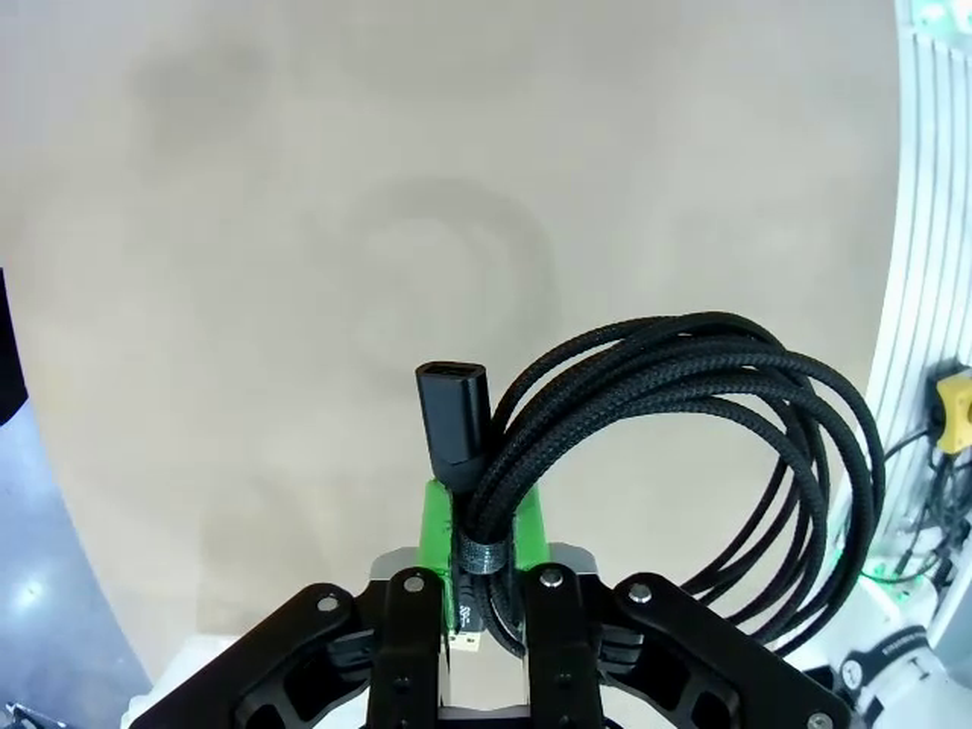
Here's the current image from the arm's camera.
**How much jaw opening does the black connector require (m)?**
0.015 metres.

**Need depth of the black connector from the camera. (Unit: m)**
0.127 metres.

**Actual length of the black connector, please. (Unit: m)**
0.033 metres.

